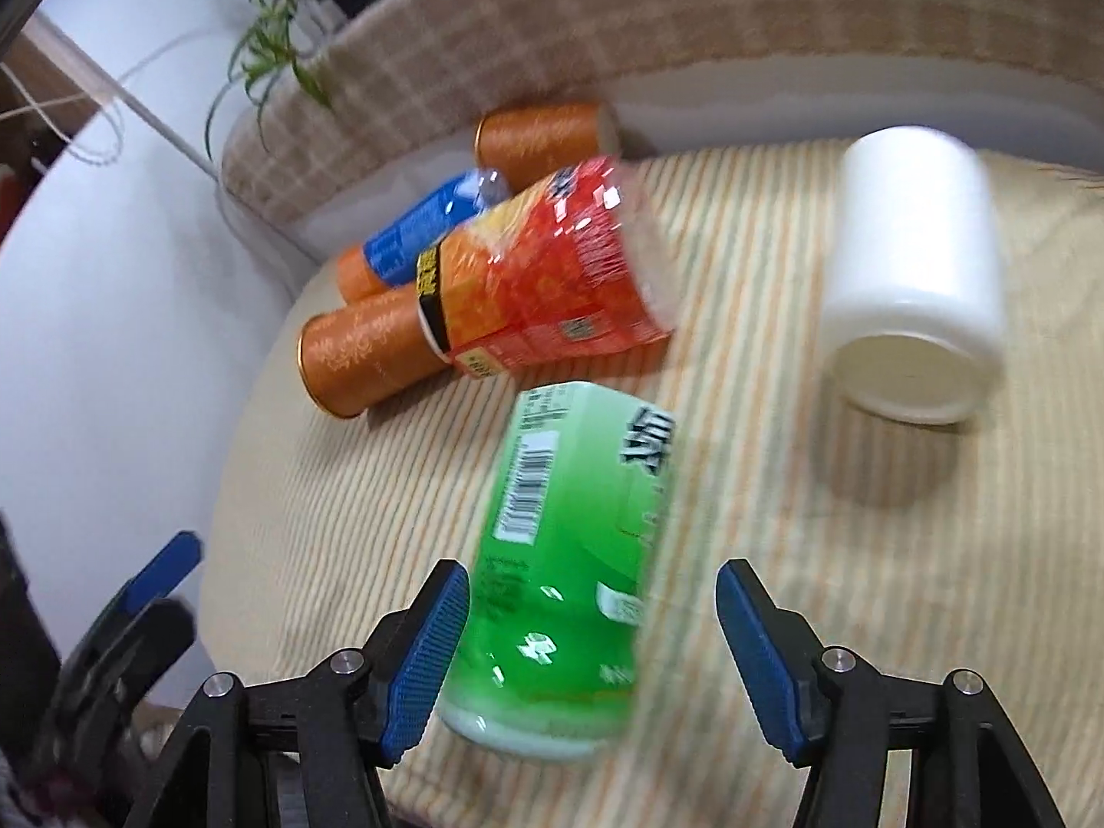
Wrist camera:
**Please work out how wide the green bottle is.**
about 50 mm

